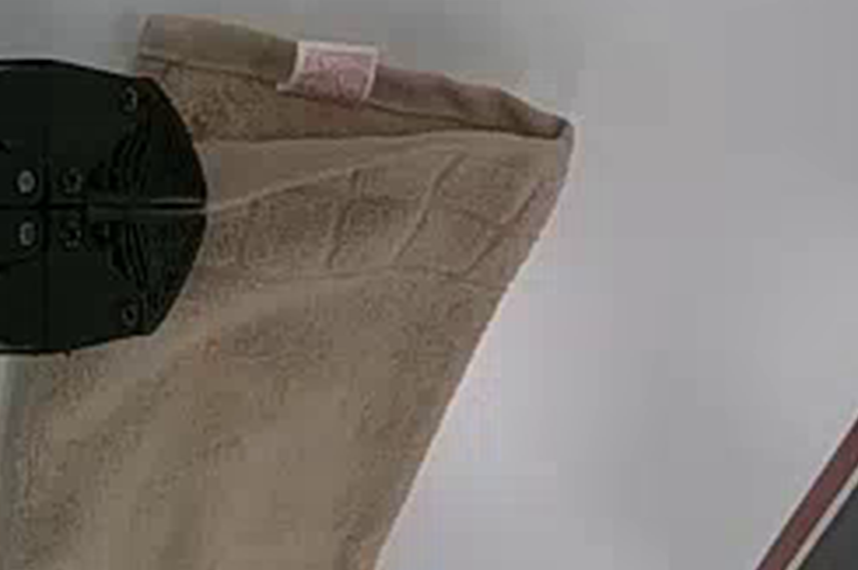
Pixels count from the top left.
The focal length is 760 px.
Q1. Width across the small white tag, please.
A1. 0.018 m

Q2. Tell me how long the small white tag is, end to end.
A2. 0.025 m

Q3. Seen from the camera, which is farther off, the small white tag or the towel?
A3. the towel

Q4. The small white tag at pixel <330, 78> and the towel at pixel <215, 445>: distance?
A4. 0.152 m

